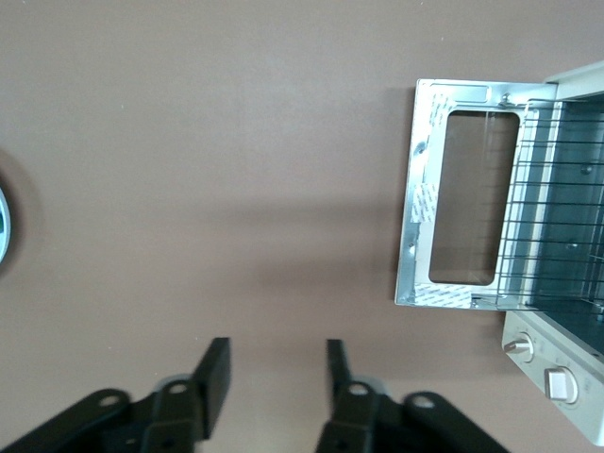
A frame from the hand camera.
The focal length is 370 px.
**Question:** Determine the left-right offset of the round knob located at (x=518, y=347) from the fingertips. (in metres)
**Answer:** right by 0.274 m

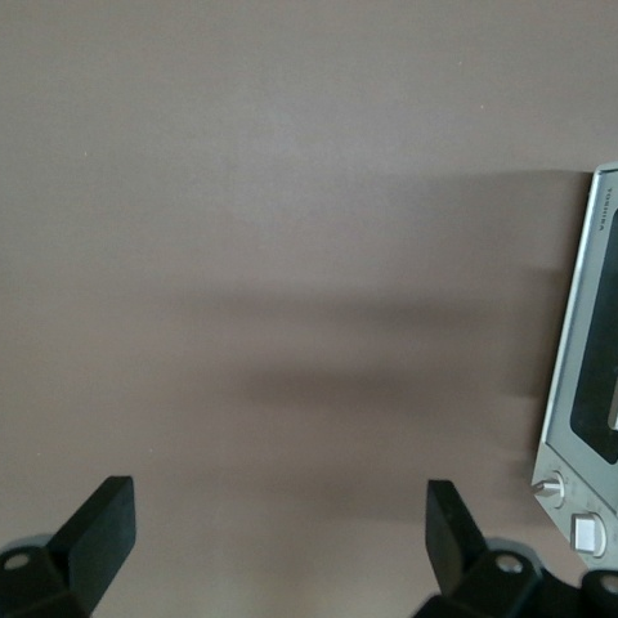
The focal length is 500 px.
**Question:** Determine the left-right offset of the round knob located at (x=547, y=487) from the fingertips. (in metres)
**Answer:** right by 0.238 m

